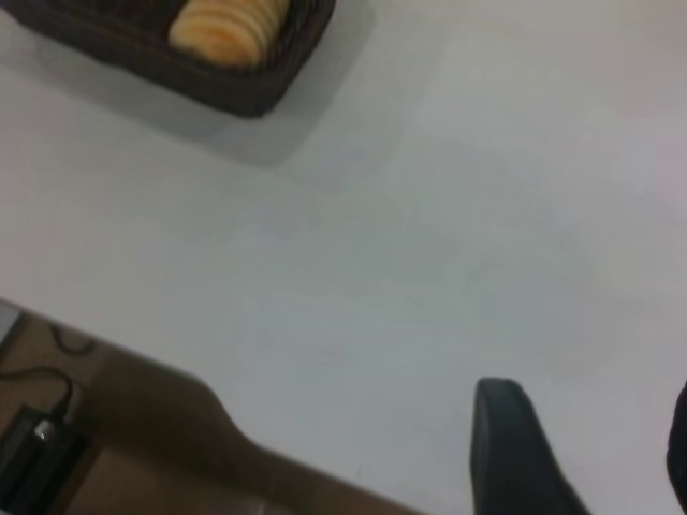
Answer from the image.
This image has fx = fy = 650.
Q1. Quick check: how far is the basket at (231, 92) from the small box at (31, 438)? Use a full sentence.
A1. The direct distance between the basket at (231, 92) and the small box at (31, 438) works out to 98.2 cm.

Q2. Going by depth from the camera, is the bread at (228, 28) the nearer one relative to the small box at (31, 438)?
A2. yep

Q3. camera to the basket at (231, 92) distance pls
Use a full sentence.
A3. The photo places the basket at (231, 92) at a depth of 43.3 cm.

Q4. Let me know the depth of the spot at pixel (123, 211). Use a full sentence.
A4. From the lens, the spot at pixel (123, 211) is about 47.9 cm away.

